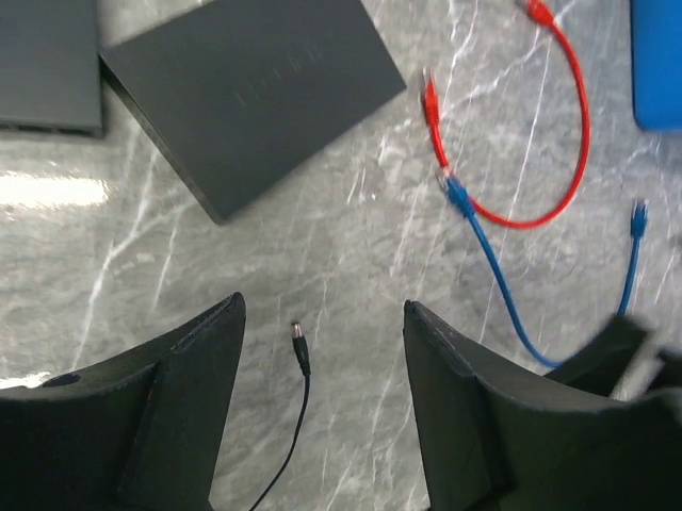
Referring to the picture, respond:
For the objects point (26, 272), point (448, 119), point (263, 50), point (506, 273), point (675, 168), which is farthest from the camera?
point (675, 168)

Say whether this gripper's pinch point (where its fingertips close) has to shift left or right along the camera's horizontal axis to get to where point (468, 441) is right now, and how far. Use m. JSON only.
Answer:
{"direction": "right", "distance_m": 0.030}

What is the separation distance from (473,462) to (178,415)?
62mm

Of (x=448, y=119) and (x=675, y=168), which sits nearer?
(x=448, y=119)

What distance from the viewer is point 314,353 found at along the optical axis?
0.28 meters

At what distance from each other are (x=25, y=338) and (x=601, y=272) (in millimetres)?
496

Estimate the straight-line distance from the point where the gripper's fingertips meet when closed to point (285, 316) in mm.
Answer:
127

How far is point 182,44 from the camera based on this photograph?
0.21m

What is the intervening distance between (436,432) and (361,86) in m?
0.23

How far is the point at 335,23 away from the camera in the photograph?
0.846ft

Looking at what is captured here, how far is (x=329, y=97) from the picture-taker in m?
0.26

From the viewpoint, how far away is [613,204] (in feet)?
1.48

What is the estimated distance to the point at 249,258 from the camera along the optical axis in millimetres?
260

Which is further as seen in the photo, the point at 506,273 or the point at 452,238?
the point at 506,273

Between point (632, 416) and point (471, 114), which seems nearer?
point (632, 416)

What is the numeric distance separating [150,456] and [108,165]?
190 millimetres

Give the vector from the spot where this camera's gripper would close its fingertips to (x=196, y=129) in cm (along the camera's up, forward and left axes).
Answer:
(8.6, 7.0, 6.9)

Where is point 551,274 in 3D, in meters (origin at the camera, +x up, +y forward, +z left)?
(-0.015, 0.401, -0.205)

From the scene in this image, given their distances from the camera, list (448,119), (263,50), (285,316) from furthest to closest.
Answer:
1. (448,119)
2. (285,316)
3. (263,50)

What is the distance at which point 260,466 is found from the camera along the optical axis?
26.4 centimetres

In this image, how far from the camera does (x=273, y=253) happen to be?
26.7 centimetres

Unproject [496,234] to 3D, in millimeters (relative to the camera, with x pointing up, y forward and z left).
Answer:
(21, 363, -137)

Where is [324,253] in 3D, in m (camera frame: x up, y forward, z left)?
(0.003, 0.284, 0.010)

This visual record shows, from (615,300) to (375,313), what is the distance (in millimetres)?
315

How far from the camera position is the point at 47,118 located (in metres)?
0.19

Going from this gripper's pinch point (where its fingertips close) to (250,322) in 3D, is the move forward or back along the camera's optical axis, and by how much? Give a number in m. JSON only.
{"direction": "forward", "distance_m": 0.111}

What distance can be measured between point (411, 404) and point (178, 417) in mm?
259
